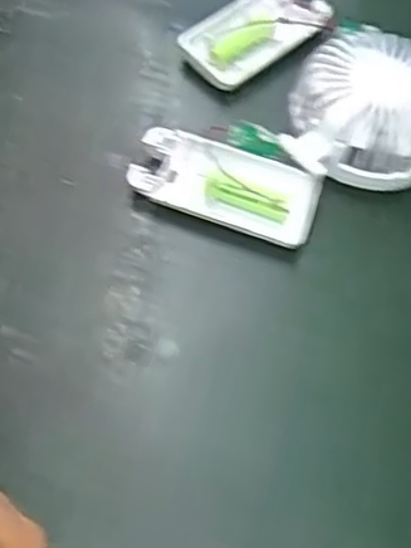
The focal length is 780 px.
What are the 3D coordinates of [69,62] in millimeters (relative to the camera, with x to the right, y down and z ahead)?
(-82, -128, 455)

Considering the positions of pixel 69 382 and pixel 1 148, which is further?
pixel 1 148

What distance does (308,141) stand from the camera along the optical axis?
1.358ft

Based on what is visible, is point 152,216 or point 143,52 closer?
point 152,216

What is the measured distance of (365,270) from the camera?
414 millimetres

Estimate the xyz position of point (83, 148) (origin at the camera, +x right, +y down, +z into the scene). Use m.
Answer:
(-0.069, -0.071, 0.434)

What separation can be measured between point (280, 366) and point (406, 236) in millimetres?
105

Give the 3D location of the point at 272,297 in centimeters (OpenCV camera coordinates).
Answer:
(3.4, 1.1, 40.2)

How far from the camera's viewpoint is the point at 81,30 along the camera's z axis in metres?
0.467

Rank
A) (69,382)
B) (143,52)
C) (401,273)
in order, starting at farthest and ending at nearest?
1. (143,52)
2. (401,273)
3. (69,382)

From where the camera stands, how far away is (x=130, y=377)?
14.86 inches

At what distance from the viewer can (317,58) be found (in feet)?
1.433

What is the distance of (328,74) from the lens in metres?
0.432

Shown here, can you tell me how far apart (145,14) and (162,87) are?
62mm

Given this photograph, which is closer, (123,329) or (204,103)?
(123,329)

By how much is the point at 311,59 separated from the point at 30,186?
175 millimetres

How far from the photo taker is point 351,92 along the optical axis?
0.420 metres

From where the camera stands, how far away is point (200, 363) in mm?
382

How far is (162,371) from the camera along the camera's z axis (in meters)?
0.380

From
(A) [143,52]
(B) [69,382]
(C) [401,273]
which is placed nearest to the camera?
(B) [69,382]

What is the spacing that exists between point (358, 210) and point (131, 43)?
0.172 meters

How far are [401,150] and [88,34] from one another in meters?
0.202

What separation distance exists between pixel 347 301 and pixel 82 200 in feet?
0.490
